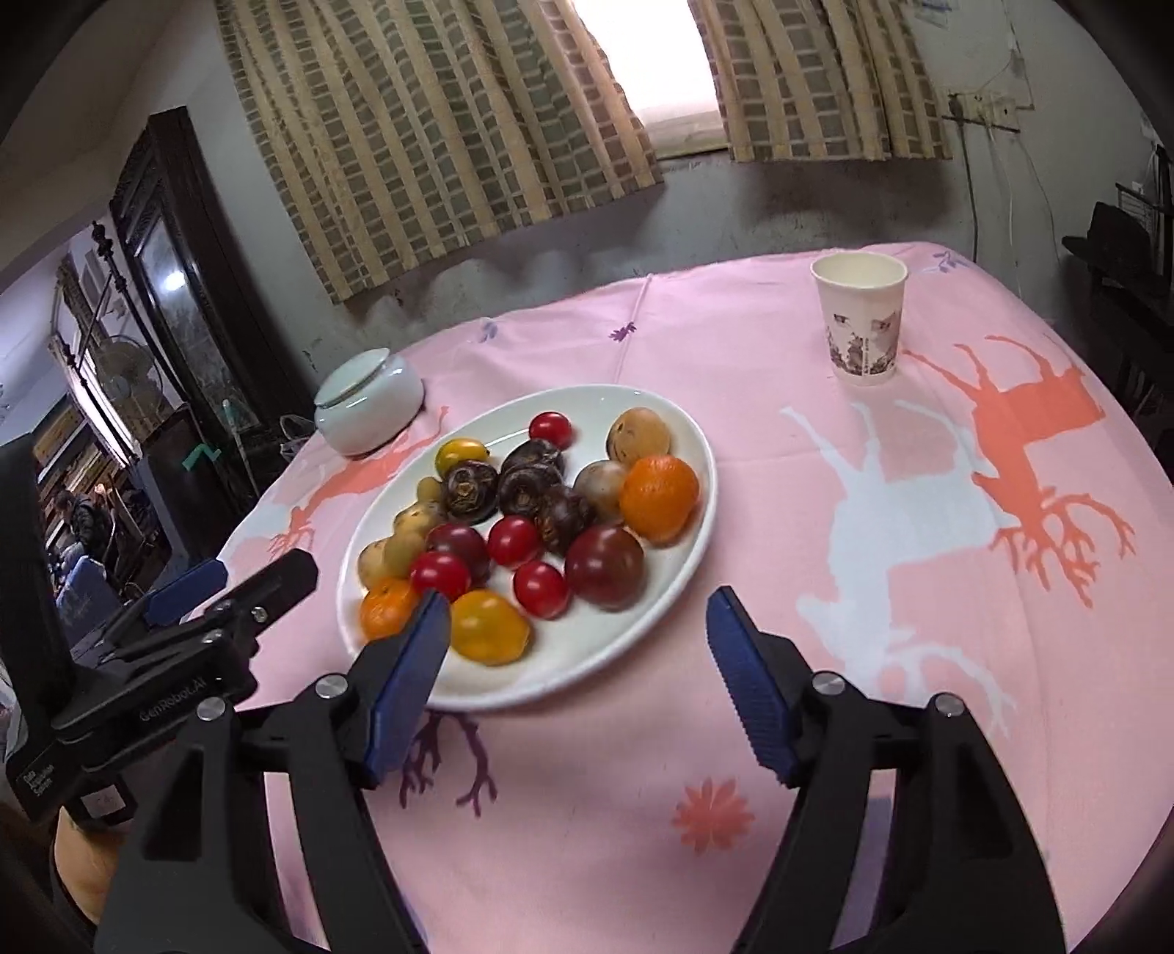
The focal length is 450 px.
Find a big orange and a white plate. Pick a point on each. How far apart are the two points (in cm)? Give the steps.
Big orange: at (658, 494), depth ≈ 22.2 cm
White plate: at (569, 647), depth ≈ 21.5 cm
Offset across the image ≈ 8.8 cm
Depth offset = 22.2 - 21.5 = 0.7 cm
Straight-line distance = √(offset across the image² + depth offset²) = √(8.8² + 0.7²) = 8.8 cm
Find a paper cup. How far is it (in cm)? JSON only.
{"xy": [853, 296], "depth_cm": 23.3}
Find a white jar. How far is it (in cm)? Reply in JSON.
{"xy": [368, 398], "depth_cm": 45.0}
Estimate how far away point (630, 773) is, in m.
0.164
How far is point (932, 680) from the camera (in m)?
0.134
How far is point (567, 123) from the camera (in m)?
0.668
